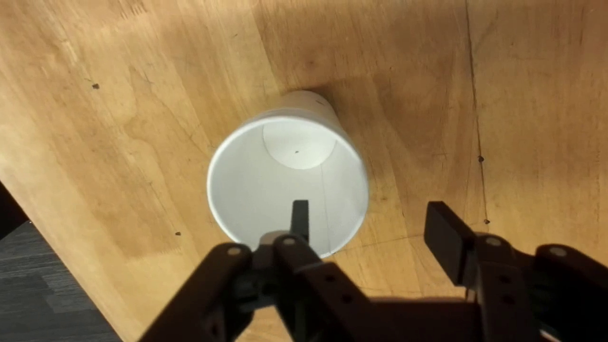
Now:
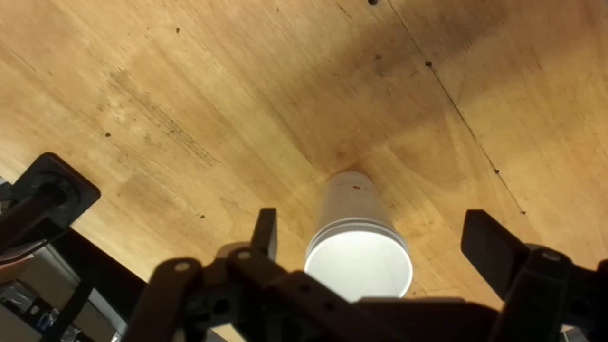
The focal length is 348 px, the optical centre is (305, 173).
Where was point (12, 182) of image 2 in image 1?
out of view
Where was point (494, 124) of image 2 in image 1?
[503, 96]
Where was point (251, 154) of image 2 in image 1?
[196, 16]
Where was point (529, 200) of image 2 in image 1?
[500, 208]
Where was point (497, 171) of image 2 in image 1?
[481, 158]
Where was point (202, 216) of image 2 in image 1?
[95, 86]
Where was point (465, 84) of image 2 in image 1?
[493, 27]
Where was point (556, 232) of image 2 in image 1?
hidden
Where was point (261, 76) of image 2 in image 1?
out of view
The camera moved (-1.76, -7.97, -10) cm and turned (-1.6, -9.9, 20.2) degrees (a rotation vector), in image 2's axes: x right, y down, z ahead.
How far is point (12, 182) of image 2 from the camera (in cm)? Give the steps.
Match in image 1: out of view, so can't triangulate
Estimated depth ≈ 42.0 cm
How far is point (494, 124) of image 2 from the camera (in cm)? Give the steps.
Match in image 1: (503, 96)
Lens distortion: small
Corrected for the turn = (503, 96) rotated by (1.6, 9.9, -20.2) degrees = (545, -7)
Shift in y = -7 - 124 = -131 px
Pixels from centre = -7 - 173 = -180 px
Depth = (focal length * move down - pixels from centre * move ahead) / shift = (348 * (-7.97) - (-180) * (-10)) / (-131) = (-2773.56 - 1800) / (-131) = -4573.56 / (-131) = 34.9 cm
